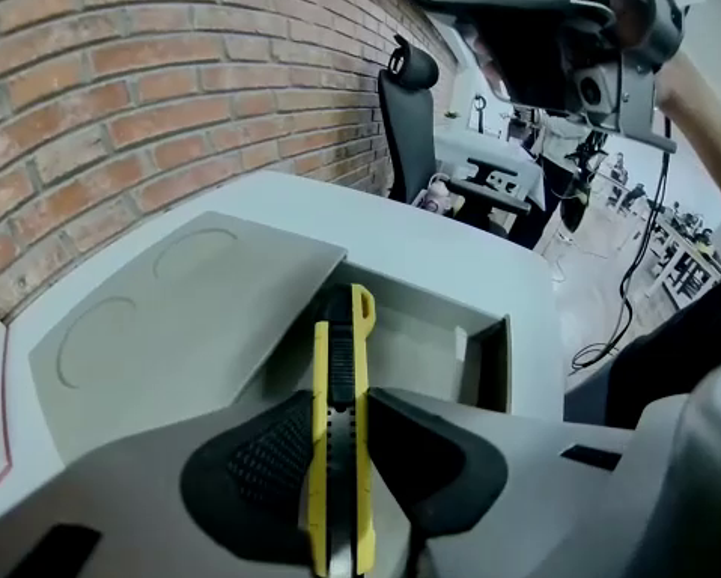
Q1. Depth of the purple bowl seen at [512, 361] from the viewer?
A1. not visible

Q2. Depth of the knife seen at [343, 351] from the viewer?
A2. 10.7 cm

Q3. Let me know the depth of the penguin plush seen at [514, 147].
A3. can't see any penguin plush

